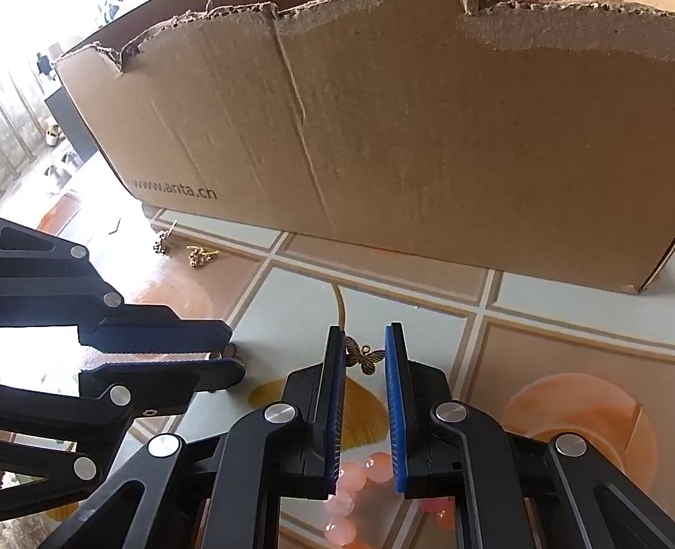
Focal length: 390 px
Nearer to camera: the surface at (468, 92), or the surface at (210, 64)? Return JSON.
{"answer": "surface at (468, 92)"}

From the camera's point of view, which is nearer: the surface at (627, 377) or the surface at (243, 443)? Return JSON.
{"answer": "surface at (243, 443)"}

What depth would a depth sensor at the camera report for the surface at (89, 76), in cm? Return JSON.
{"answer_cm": 14.7}

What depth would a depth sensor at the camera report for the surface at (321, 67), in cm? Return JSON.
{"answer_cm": 10.6}

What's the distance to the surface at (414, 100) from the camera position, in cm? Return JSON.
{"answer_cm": 10.4}

